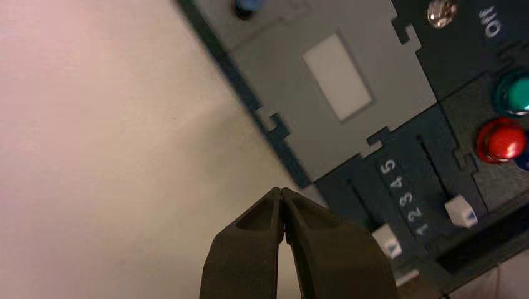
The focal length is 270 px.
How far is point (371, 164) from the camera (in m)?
0.191
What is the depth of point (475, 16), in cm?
17.2
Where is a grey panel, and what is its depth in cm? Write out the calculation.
Position in the image: (299, 106)
Edges: (268, 115), (418, 42)
Size in pixels = sqrt((418 - 268)^2 + (115 - 42)^2) = 167 px
Physical size: about 10.8 cm
Depth = focal length * physical size / size in pixels = 270 * 10.8 / 167 = 17.5 cm
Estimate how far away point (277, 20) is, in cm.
16.4
